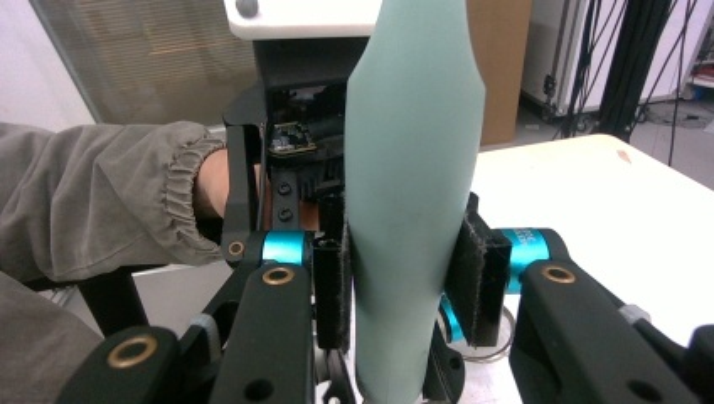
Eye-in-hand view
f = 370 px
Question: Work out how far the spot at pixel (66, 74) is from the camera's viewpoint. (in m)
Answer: 2.11

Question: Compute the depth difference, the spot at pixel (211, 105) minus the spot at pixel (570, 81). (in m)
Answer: 0.58

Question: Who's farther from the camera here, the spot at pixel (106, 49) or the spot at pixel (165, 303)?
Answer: spot at pixel (106, 49)

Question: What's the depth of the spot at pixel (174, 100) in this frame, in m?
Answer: 2.38

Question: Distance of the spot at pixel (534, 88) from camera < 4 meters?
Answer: Yes

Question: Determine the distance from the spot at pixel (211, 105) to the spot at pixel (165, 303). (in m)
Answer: 1.56

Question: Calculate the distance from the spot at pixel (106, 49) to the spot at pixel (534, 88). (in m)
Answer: 2.52

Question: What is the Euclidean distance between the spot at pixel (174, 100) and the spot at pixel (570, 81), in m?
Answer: 2.34

